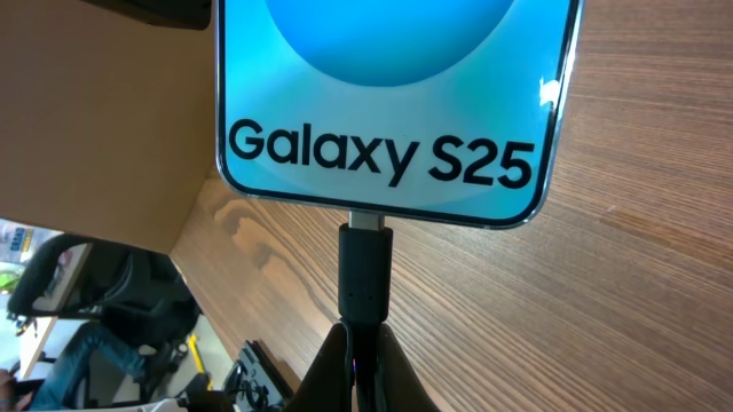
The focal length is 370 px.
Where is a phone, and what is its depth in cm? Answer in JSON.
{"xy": [391, 98], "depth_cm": 7.4}
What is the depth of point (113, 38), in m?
0.639
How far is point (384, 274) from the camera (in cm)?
8.7
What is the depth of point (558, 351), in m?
0.311
